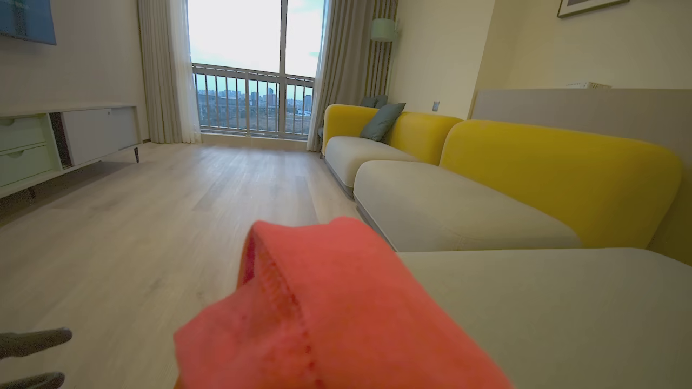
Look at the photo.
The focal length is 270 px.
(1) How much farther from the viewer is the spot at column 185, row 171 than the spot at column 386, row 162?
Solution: 0.6 meters
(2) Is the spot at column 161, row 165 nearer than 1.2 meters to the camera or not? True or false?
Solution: false
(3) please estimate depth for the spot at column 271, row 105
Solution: 3.9 meters
